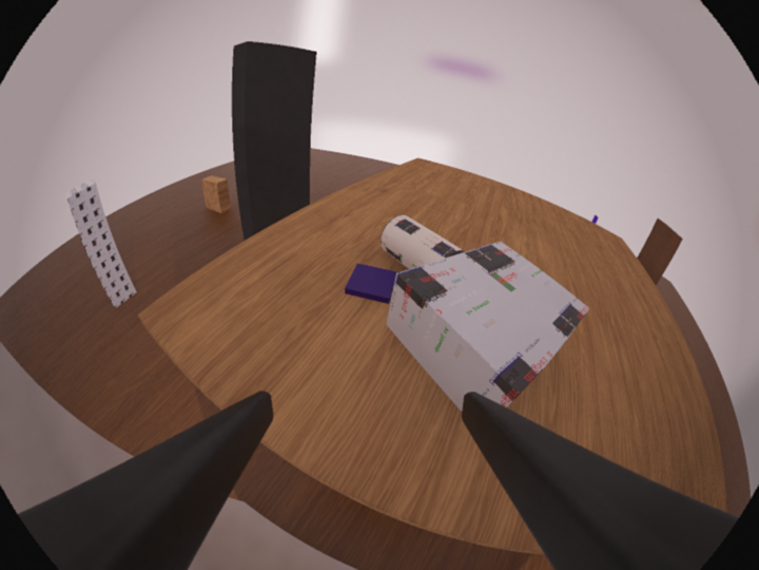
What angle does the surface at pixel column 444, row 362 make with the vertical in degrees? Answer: 0
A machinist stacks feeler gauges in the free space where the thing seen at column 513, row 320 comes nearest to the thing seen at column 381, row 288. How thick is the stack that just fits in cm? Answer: 3
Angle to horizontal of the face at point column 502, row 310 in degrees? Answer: 0
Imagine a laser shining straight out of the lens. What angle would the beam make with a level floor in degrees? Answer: 39
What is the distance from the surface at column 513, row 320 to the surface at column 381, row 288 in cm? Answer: 18
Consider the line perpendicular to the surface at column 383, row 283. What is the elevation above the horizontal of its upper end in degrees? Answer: 90
